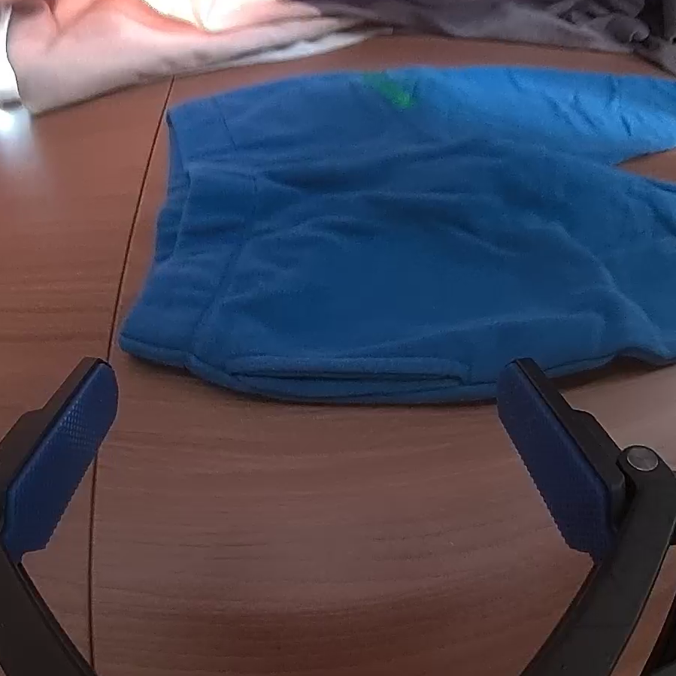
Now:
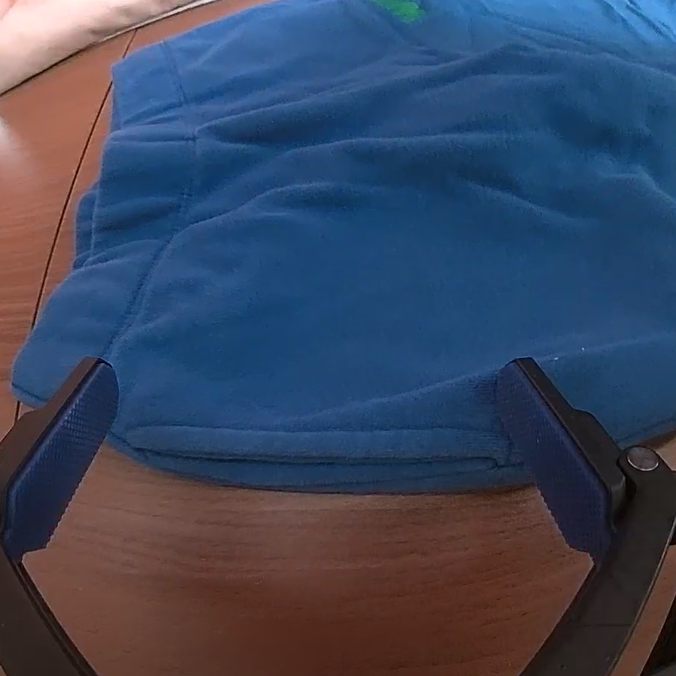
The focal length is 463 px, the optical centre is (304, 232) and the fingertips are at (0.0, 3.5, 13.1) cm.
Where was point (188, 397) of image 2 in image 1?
[267, 340]
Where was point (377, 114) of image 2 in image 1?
[384, 176]
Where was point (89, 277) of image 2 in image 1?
[184, 264]
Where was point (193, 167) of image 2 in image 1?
[255, 197]
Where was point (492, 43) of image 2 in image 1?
[464, 132]
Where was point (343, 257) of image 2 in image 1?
[361, 261]
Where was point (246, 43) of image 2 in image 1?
[279, 108]
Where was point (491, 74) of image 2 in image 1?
[462, 155]
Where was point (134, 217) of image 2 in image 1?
[210, 228]
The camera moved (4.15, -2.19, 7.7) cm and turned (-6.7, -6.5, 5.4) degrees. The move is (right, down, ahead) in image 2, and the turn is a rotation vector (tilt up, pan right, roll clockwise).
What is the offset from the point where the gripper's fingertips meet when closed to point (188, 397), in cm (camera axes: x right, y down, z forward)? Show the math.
Match in image 1: (267, 340)
Lens distortion: large, but it has little effect on this depth
Without the rotation = (267, 340) rotated by (6.7, 6.5, -5.4) degrees = (327, 285)
Shift in x = 327 - 188 = 139 px
Pixels from centre = 327 - 304 = 23 px
Depth = (focal length * move right - pixels from centre * move ahead) / shift = (463 * 4.15 - 23 * 7.7) / 139 = (1921.45 - 177.1) / 139 = 1744.35 / 139 = 12.5 cm
Right of the camera ≈ -3.3 cm
Down from the camera ≈ 4.8 cm
Offset = (right, down, depth) - fingertips = (-3.3, 4.8, 12.5) - (0.0, 3.5, 13.1) = (-3.3, 1.3, -0.6) cm
Would the fingertips close on that exact spot? maybe
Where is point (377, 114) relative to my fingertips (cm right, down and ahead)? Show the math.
Match in image 1: (384, 176)
Lens distortion: small
Without the rotation = (384, 176) rotated by (6.7, 6.5, -5.4) degrees = (433, 108)
Shift in x = 433 - 377 = 56 px
Pixels from centre = 433 - 304 = 129 px
Depth = (focal length * move right - pixels from centre * move ahead) / shift = (463 * 4.15 - 129 * 7.7) / 56 = (1921.45 - 993.3) / 56 = 928.15 / 56 = 16.6 cm
Right of the camera ≈ 2.7 cm
Down from the camera ≈ -4.4 cm
Offset = (right, down, depth) - fingertips = (2.7, -4.4, 16.6) - (0.0, 3.5, 13.1) = (2.7, -7.9, 3.5) cm
Would the fingertips close on that exact spot? no
